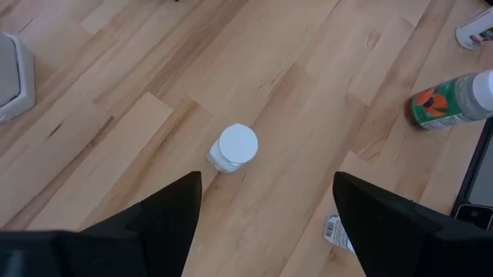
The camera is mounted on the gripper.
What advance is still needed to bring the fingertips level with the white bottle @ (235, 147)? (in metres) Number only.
0.132

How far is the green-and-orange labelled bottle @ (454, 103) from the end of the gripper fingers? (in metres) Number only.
0.344

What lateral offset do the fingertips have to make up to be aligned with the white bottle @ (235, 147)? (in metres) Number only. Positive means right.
-0.023

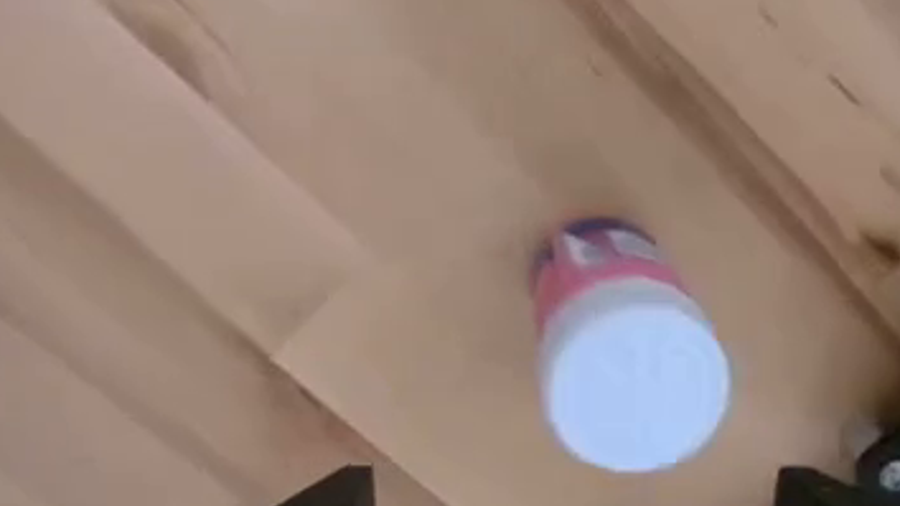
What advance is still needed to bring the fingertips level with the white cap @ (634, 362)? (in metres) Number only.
0.057

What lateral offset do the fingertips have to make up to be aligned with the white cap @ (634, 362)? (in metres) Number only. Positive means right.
+0.015

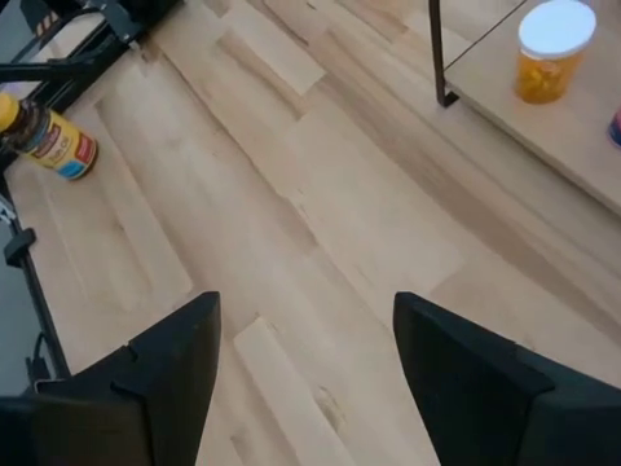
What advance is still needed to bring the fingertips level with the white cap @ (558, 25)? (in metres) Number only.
0.224

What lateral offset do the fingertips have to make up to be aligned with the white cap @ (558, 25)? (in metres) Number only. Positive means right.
+0.187

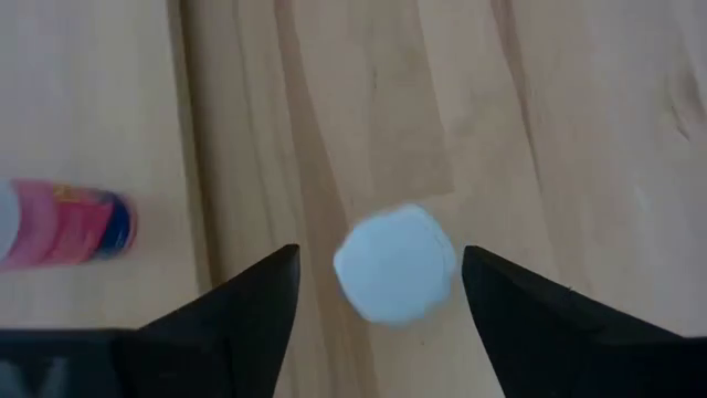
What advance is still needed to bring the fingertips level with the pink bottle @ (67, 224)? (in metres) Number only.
0.048

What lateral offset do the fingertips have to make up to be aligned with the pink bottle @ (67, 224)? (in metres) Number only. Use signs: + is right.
-0.138

